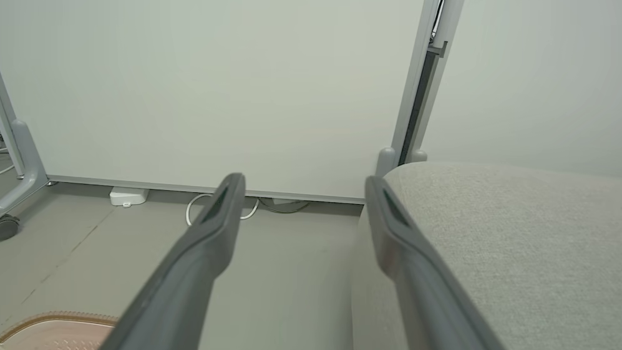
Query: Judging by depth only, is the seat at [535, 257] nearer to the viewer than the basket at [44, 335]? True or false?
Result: True.
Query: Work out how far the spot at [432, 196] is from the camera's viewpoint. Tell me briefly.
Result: The camera is 15.6 inches from the spot at [432, 196].
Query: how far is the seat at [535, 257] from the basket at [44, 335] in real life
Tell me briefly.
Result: I get 24.4 inches.
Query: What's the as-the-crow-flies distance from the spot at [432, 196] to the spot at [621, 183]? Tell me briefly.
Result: About 13.1 inches apart.
